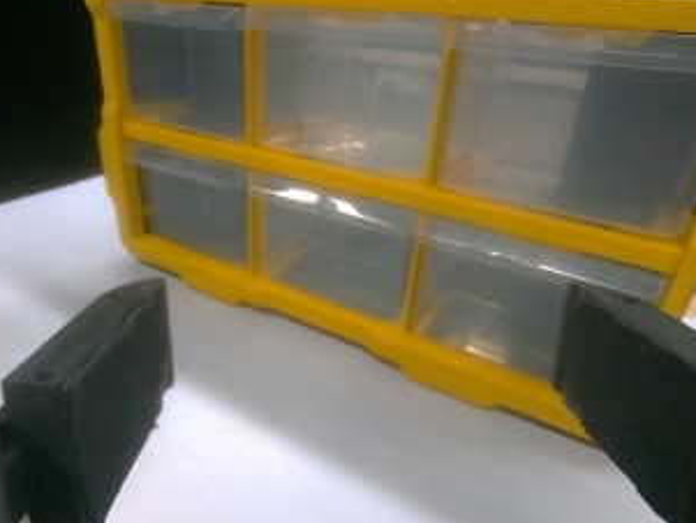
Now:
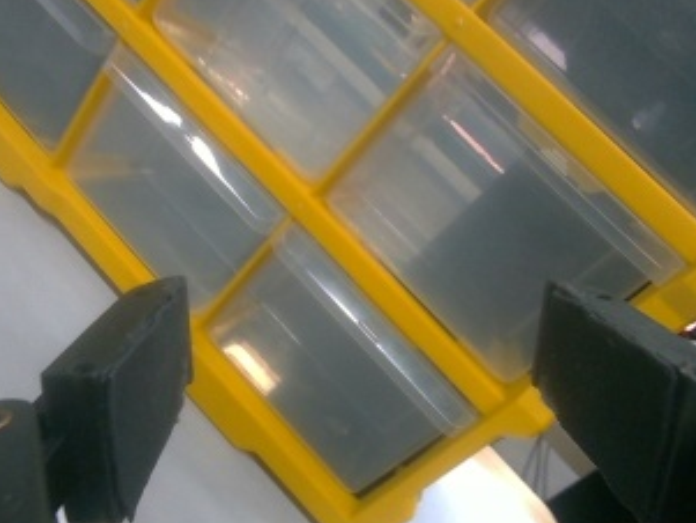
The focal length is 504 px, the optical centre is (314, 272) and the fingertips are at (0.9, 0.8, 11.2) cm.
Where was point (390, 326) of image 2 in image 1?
[544, 248]
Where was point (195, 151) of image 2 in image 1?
[337, 209]
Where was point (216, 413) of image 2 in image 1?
[456, 390]
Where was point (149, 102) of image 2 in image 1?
[288, 196]
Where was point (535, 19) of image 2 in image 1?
out of view
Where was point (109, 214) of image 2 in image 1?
[305, 287]
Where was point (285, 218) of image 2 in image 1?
[418, 216]
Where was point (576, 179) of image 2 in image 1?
[621, 43]
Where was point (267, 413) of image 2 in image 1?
[496, 370]
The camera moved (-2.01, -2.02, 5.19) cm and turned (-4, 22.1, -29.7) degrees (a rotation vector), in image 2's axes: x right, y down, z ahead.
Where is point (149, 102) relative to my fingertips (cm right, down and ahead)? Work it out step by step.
Same point in image 1: (288, 196)
Lens distortion: small
Corrected for the turn = (288, 196) rotated by (4, -22.1, 29.7) degrees = (144, 97)
Parallax in x = 144 - 149 = -5 px, too small to triangulate
Depth by eye ~ 23.7 cm
Right of the camera = (x - centre x) * depth / focal length = (149 - 314) * 23.7 / 504 = -7.8 cm
Down from the camera = (y - centre y) * depth / focal length = (102 - 272) * 23.7 / 504 = -8.0 cm
Offset = (right, down, depth) - fingertips = (-7.8, -8.0, 23.7) - (0.9, 0.8, 11.2) = (-8.7, -8.8, 12.5) cm
Would closing now pinch that exact spot? no
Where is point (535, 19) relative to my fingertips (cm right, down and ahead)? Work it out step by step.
Same point in image 1: out of view, so can't triangulate
Depth by eye ~ 18.2 cm
Right of the camera = (x - centre x) * depth / focal length = (535 - 314) * 18.2 / 504 = 8.0 cm
Down from the camera = (y - centre y) * depth / focal length = (19 - 272) * 18.2 / 504 = -9.1 cm
Offset = (right, down, depth) - fingertips = (8.0, -9.1, 18.2) - (0.9, 0.8, 11.2) = (7.1, -9.9, 7.0) cm
Would closing now pinch that exact spot? no
